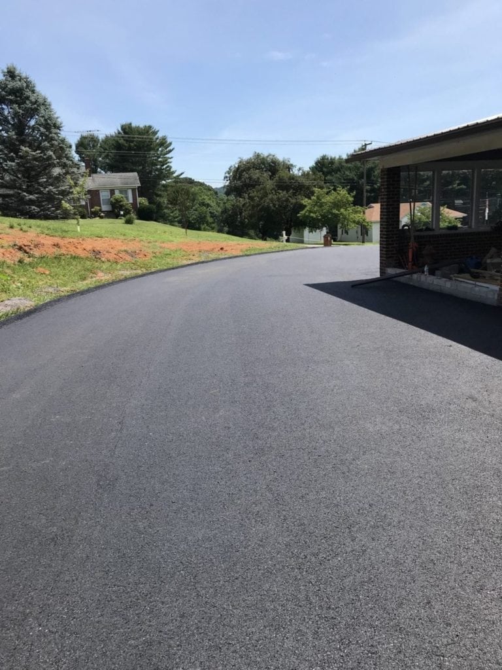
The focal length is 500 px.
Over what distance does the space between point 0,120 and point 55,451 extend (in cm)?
4102

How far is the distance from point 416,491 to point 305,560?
0.97 m

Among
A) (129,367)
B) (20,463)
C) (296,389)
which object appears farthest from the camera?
(129,367)

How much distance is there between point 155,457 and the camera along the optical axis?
3.81m

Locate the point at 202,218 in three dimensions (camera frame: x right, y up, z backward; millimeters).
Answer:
(-5808, 14026, -61000)

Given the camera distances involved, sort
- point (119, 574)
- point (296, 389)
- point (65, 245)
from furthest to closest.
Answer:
point (65, 245)
point (296, 389)
point (119, 574)

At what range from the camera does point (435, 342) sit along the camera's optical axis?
661 centimetres

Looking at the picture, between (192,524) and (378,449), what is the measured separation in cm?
154

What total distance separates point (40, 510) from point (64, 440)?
1.07m

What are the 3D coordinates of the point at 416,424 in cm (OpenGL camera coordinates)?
(136, -74, -415)

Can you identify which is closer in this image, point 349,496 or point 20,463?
point 349,496

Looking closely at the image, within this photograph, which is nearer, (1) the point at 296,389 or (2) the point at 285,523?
(2) the point at 285,523

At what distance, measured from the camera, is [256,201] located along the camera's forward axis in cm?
5322

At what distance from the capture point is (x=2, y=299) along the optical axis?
38.7 ft

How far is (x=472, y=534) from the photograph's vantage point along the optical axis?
2729 millimetres

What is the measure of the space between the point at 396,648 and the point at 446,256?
449 inches

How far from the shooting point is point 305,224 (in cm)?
5006

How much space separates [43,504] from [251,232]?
183 ft

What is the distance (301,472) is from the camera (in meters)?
3.49

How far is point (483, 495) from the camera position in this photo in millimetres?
3092

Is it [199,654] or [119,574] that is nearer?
[199,654]

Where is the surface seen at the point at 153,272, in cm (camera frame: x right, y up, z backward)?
(-353, 227, -1833)

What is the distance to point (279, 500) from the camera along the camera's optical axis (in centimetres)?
316
